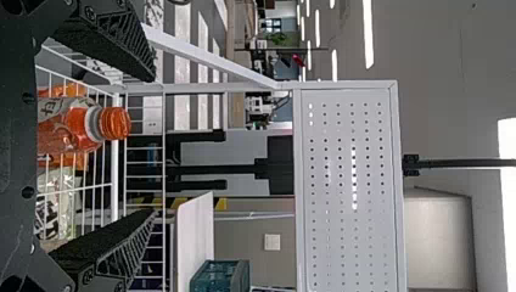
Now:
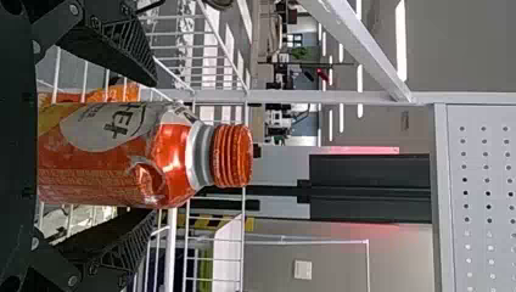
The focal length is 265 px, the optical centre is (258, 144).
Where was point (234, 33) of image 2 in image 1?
[207, 21]
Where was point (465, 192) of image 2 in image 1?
[312, 150]
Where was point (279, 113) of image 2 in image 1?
[259, 100]
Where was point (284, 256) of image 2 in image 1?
[254, 230]
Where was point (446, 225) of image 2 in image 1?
[298, 172]
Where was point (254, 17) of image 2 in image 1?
[229, 3]
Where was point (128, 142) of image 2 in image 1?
[53, 117]
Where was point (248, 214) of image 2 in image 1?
[220, 194]
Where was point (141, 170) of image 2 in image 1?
[61, 131]
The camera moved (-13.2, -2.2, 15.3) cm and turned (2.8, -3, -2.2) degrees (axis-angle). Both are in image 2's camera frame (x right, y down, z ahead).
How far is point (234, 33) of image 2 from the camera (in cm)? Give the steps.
Same point in image 1: (207, 21)
Lens distortion: small
Corrected for the turn = (207, 21) rotated by (-2.8, 3, 2.2) degrees = (227, 36)
Shift in x = 227 - 234 = -7 px, too small to triangulate
Depth by eye ≈ 442.7 cm
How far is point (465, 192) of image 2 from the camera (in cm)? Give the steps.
Same point in image 1: (312, 150)
Lens distortion: small
Corrected for the turn = (312, 150) rotated by (-2.8, 3, 2.2) degrees = (326, 166)
Shift in x = 326 - 465 = -139 px
Pixels from centre = 326 - 258 = 68 px
Depth = (focal length × move right - pixels from centre × move ahead) / shift = (265 × (-13.2) - 68 × 15.3) / (-139) = (-3498 - 1040.4) / (-139) = -4538.4 / (-139) = 32.7 cm
